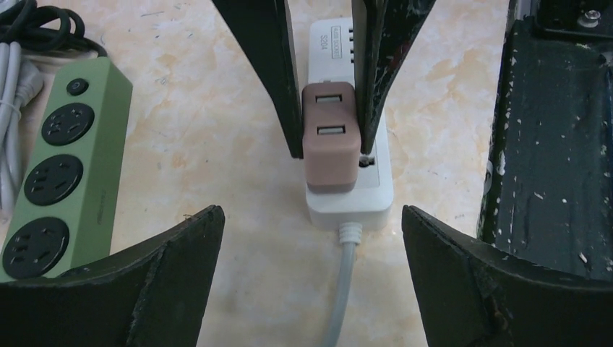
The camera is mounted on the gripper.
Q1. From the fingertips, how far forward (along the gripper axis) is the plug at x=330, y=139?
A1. 1.7 cm

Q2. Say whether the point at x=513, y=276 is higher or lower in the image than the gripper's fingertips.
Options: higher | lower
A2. lower

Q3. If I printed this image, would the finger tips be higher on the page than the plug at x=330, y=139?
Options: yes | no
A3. no

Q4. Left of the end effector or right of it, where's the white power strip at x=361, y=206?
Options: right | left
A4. right

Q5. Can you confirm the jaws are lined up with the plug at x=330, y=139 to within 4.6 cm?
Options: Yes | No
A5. Yes

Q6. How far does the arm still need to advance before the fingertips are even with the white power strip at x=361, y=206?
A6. 1.3 cm

